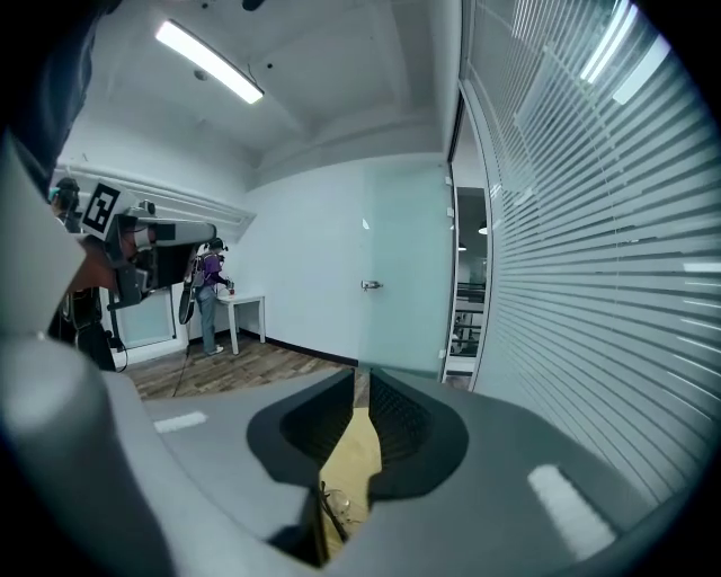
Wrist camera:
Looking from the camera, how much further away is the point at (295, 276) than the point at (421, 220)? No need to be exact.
~0.5 m
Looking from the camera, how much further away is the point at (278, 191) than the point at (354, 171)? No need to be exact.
~0.3 m
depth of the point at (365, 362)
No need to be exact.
~1.8 m
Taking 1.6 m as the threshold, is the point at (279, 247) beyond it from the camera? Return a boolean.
true
